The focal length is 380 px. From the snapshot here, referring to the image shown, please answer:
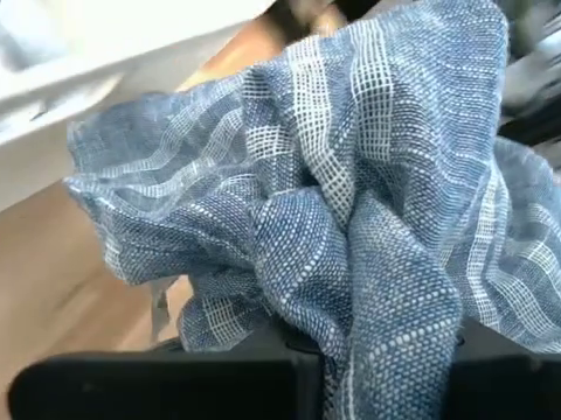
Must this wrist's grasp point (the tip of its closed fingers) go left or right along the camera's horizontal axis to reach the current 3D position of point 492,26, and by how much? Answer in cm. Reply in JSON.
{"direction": "right", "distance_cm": 3.1}

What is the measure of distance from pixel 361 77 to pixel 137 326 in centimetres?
31.2

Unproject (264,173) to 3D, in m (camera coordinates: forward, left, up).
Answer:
(0.086, 0.003, 0.008)

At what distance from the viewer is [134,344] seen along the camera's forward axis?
32.4 cm

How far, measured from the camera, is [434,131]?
7.6cm

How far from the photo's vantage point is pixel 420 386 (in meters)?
0.059

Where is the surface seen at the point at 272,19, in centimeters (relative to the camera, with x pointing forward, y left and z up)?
(57.1, 1.0, 28.6)

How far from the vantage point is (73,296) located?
1.010ft

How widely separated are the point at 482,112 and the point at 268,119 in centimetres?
5.0

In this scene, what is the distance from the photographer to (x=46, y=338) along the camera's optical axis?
0.290 meters

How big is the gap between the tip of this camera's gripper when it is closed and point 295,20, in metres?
0.593

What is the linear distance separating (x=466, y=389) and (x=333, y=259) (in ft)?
0.110

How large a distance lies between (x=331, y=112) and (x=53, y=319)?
0.977 ft

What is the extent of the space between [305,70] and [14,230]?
297mm

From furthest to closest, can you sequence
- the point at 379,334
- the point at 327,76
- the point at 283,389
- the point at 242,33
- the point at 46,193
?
the point at 242,33, the point at 46,193, the point at 327,76, the point at 379,334, the point at 283,389

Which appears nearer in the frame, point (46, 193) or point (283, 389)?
point (283, 389)

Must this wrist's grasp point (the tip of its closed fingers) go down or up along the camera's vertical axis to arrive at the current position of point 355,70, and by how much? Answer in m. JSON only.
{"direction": "up", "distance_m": 0.051}

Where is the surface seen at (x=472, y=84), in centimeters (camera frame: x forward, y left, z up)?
(8.5, -4.5, 2.9)

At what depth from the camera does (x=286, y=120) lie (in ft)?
0.281

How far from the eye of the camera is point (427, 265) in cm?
6.4

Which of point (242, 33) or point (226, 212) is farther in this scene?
point (242, 33)

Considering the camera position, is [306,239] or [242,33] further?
[242,33]

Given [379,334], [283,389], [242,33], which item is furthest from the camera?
[242,33]

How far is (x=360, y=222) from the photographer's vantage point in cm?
7.6

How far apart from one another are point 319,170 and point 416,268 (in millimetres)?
29

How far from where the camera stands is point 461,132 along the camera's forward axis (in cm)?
8.2

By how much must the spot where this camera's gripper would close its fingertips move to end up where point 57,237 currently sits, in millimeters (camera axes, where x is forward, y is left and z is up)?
(206, 195, -2)
